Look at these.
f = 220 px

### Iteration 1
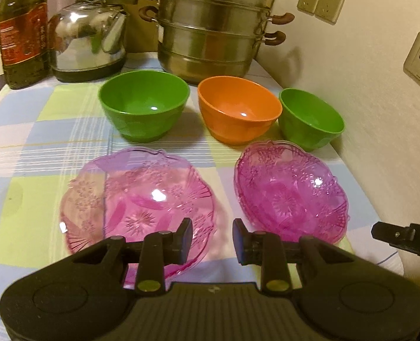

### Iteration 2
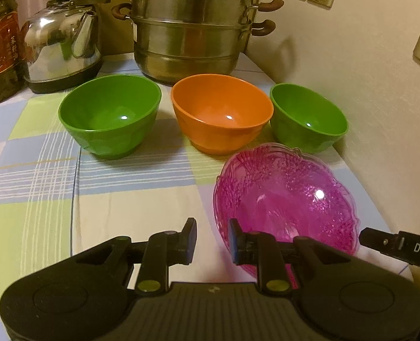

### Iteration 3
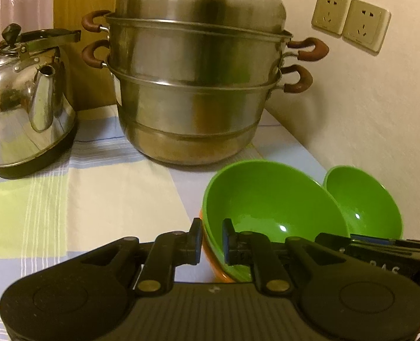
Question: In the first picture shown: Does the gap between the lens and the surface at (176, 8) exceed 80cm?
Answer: no

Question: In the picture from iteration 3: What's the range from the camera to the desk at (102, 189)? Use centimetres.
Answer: 29.8cm

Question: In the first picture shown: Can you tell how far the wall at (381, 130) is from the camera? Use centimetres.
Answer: 33.1cm

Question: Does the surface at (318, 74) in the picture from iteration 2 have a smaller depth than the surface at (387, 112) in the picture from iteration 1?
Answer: no

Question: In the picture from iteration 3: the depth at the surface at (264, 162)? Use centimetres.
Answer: 23.2cm

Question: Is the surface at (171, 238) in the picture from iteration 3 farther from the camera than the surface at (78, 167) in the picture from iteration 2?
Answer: no

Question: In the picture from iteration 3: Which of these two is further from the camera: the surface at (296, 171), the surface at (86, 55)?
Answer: the surface at (86, 55)

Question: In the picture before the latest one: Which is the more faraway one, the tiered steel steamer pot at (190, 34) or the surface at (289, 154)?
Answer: the tiered steel steamer pot at (190, 34)

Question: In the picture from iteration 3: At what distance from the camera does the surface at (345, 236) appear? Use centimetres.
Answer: 17.3cm

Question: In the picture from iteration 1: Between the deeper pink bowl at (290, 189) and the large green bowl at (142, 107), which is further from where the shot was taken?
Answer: the large green bowl

